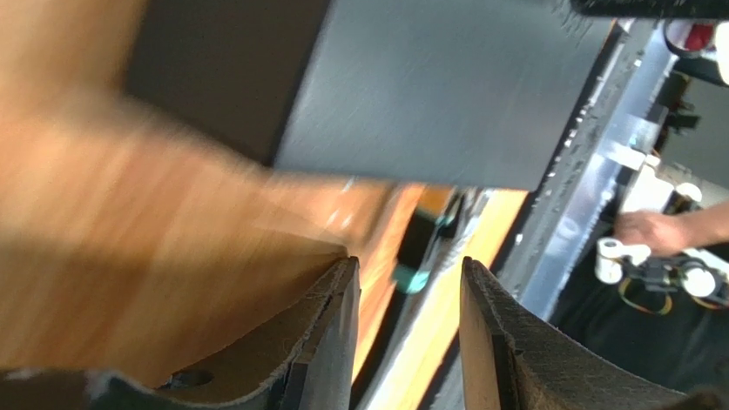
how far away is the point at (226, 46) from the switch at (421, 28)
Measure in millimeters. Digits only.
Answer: 26
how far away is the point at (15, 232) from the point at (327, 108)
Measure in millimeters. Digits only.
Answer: 39
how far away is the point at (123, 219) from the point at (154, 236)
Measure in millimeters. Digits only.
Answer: 7
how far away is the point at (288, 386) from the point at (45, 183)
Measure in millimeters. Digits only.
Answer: 38
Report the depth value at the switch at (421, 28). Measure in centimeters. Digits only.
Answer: 7.3
